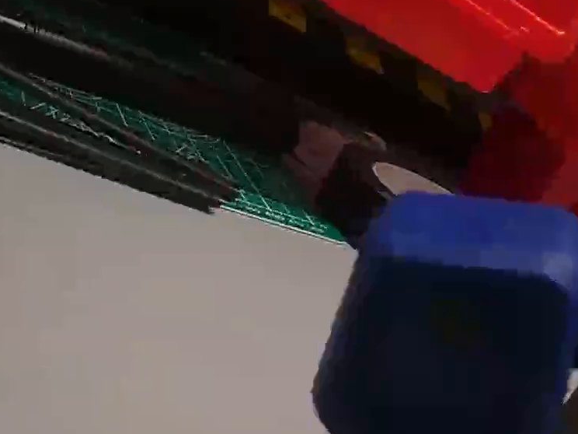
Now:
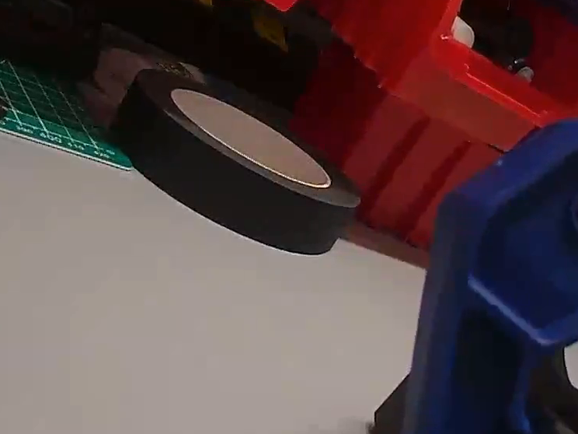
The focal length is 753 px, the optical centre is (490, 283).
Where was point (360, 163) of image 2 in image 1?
hidden
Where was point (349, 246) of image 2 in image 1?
hidden
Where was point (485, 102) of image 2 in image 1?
out of view
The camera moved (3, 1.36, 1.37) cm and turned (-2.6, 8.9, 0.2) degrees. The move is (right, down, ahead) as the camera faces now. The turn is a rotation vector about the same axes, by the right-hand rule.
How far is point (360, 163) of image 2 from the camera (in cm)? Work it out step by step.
In image 1: hidden, so can't triangulate
Estimated depth ≈ 39.6 cm
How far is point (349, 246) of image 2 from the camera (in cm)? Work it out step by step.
In image 1: hidden, so can't triangulate
Estimated depth ≈ 36.6 cm
